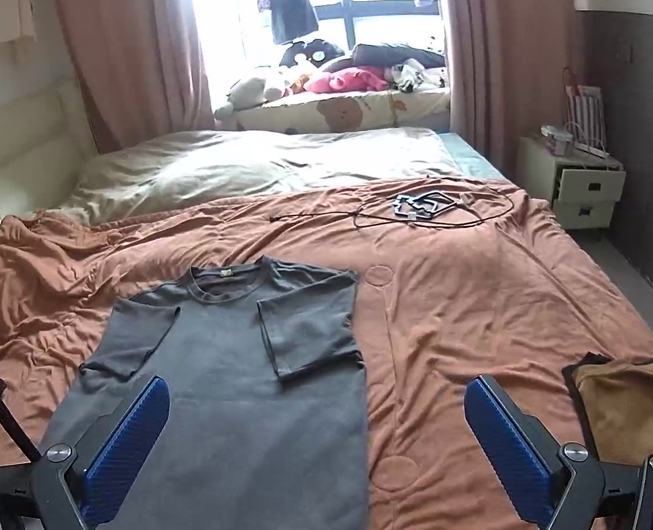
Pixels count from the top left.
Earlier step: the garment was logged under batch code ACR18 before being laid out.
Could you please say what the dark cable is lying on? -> The bed's cover
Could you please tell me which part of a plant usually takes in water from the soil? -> The roots usually take in water from the soil.
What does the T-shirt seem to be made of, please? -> Soft fabric, perhaps cotton
Straight-line distance, the surface at 192,106 to the white nightstand at 579,188? Tell me briefly. -> Roughly 179 cm.
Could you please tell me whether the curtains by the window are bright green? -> No, the curtains by the window are a dusty pink, not bright green.
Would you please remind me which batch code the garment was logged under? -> The garment was logged under batch code ACR18.
